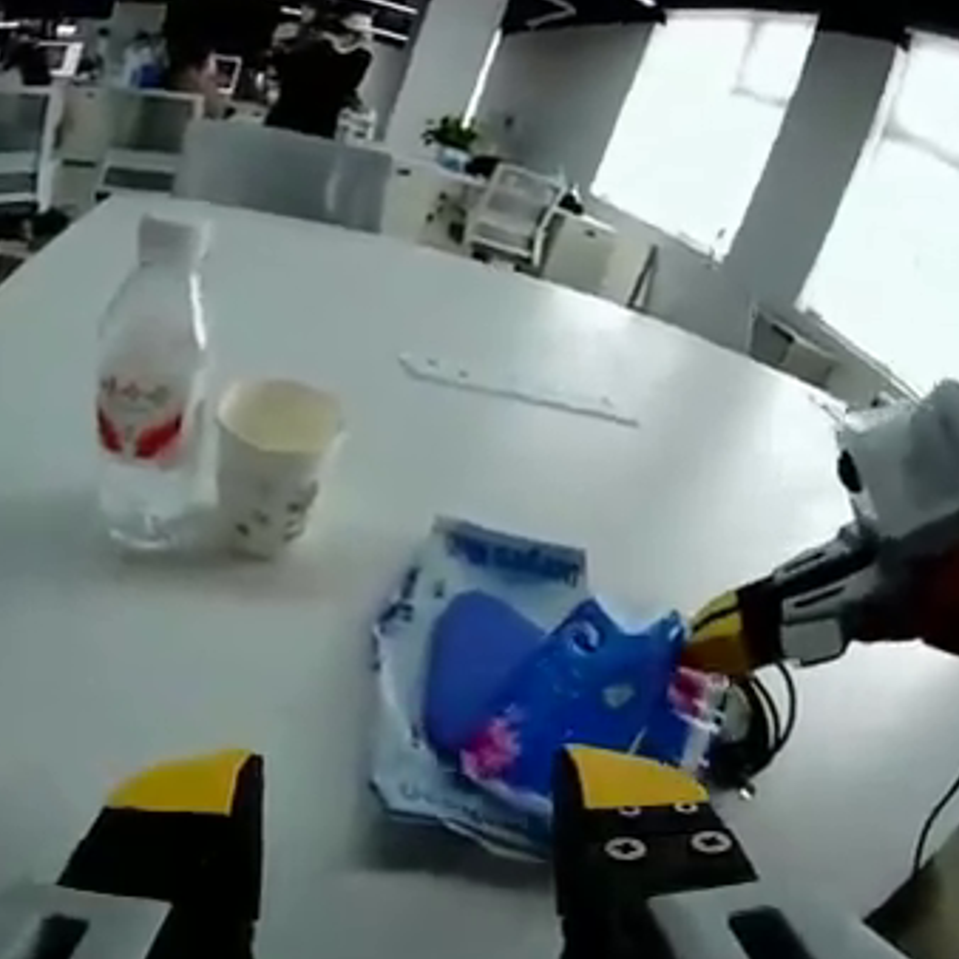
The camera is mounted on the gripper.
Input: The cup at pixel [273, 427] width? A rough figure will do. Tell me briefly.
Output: Around 53 mm across.
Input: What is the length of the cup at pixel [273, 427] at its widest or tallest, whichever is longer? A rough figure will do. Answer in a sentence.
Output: It measures roughly 93 mm.
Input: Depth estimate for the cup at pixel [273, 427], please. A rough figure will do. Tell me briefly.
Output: About 312 mm.
